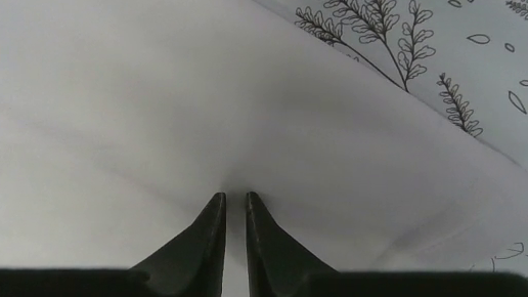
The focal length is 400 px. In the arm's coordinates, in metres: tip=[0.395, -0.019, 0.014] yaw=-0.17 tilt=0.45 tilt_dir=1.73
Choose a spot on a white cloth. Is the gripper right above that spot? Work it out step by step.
White cloth: pixel (98, 87)
Going straight down, the gripper lands at: (236, 195)
Offset right in the picture ≈ -0.049 m
Offset up in the picture ≈ 0.039 m
Picture right, in the arm's axes = (cos(yaw), sin(yaw)) = (cos(-0.17), sin(-0.17)) = (0.986, -0.169)
Picture up, in the arm's axes = (-sin(yaw), cos(yaw)) = (0.169, 0.986)
Move = offset right · picture right + offset up · picture up = -0.049 · (0.986, -0.169) + 0.039 · (0.169, 0.986) = (-0.042, 0.047) m
New position = tip + move = (0.395, -0.019) + (-0.042, 0.047) = (0.353, 0.028) m
Distance to move = √((-0.042)² + 0.047²) = 0.063 m
Lined up (within 0.02 m)? 0.063 ≥ 0.02, so no
